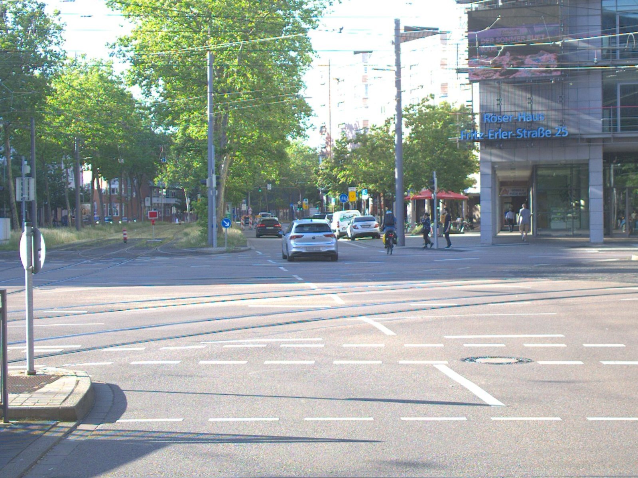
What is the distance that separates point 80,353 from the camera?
1593cm

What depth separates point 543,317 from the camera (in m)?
19.8

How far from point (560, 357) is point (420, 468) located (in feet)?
22.4

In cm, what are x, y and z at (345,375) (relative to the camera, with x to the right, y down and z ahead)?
(25, 130, 1313)

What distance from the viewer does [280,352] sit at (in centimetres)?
1548

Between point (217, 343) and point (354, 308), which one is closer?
point (217, 343)

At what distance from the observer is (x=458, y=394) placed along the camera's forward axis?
11730 millimetres

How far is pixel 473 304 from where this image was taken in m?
23.4

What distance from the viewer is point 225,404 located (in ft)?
37.0

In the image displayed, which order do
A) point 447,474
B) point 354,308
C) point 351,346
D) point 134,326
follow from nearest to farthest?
point 447,474 → point 351,346 → point 134,326 → point 354,308

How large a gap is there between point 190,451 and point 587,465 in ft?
8.47

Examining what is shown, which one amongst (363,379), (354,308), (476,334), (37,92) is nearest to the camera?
(363,379)

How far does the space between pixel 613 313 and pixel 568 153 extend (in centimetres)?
4372

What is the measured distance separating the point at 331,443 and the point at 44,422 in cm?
230

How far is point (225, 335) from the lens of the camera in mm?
18023

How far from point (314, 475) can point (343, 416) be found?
93.9 inches

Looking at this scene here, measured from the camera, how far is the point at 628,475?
8.13 m

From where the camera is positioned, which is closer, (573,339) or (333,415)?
(333,415)

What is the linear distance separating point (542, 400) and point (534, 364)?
110 inches

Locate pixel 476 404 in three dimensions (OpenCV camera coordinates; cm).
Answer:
(129, 135, 1122)

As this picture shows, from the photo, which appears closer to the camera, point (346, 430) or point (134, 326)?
point (346, 430)

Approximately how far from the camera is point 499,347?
52.4 feet

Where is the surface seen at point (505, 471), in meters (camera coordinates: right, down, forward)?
(1.13, 1.40, 8.27)
